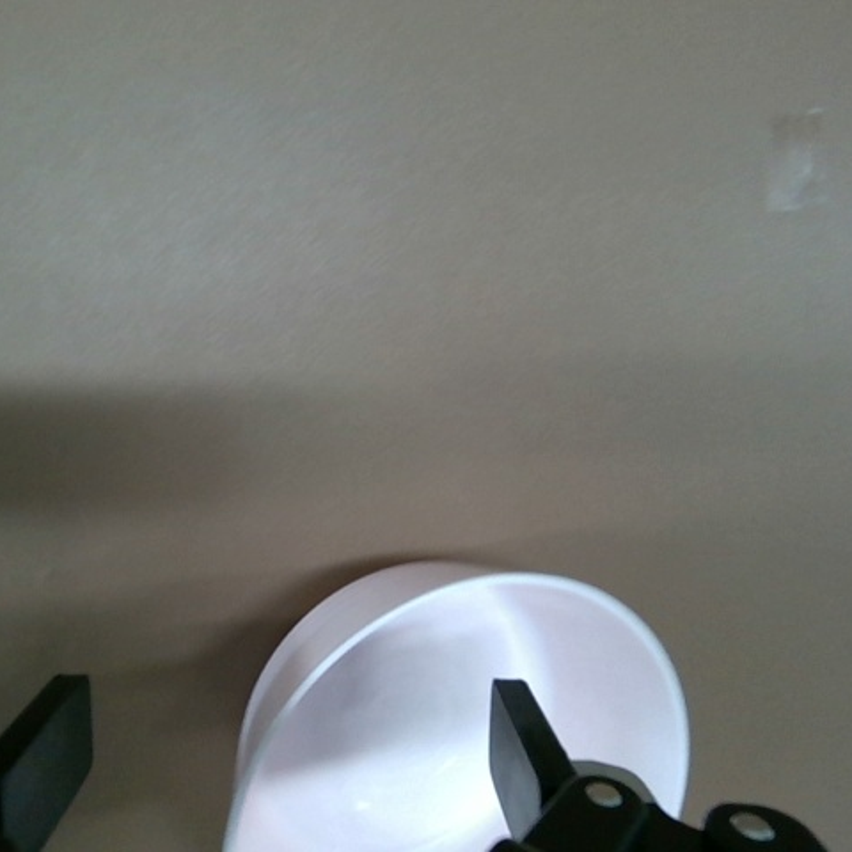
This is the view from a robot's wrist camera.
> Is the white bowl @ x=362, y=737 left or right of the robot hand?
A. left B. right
B
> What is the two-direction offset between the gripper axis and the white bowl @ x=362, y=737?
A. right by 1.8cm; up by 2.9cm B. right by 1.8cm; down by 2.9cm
B
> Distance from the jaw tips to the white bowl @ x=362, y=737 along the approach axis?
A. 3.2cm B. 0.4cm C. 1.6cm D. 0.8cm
A
